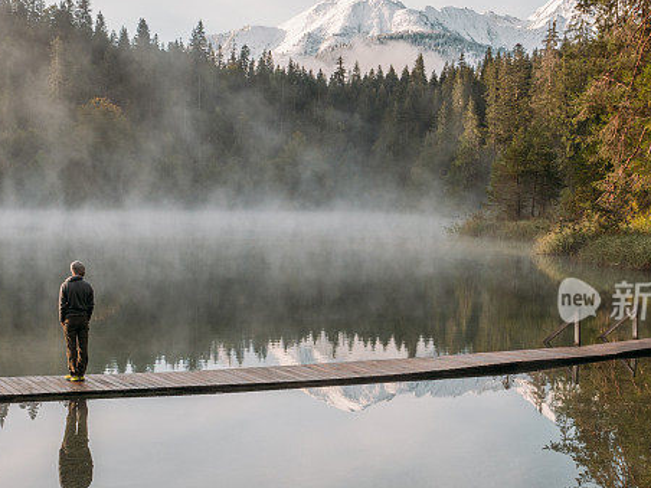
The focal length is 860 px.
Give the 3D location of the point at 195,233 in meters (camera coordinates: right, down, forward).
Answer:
(-10.44, -0.76, 69.05)

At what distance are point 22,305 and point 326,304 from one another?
808 centimetres

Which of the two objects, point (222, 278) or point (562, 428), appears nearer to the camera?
point (562, 428)

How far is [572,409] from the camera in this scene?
36.7 feet

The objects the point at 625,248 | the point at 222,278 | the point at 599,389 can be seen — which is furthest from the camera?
the point at 625,248

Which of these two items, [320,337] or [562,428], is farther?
[320,337]

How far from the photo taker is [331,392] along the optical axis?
12.1 metres

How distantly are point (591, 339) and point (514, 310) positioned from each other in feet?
17.2

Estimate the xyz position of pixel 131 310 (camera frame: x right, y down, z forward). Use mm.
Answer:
(-4986, 1712, 22037)

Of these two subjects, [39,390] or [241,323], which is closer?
[39,390]

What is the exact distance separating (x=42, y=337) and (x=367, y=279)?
15.1 meters

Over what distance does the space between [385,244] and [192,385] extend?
44.2 meters

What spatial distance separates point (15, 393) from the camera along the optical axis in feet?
35.5

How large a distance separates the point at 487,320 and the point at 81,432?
521 inches

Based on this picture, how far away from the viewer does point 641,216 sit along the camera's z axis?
35.4 meters

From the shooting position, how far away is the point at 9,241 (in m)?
52.9

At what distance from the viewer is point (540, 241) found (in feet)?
149

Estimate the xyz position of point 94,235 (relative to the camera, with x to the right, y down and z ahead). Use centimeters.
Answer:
(-1711, -61, 6365)

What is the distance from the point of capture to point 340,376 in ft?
41.0

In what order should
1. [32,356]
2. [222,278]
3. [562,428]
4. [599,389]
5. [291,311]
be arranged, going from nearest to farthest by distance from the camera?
1. [562,428]
2. [599,389]
3. [32,356]
4. [291,311]
5. [222,278]

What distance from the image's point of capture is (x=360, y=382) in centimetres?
1236

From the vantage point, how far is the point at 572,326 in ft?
65.0

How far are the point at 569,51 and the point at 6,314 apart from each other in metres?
27.4
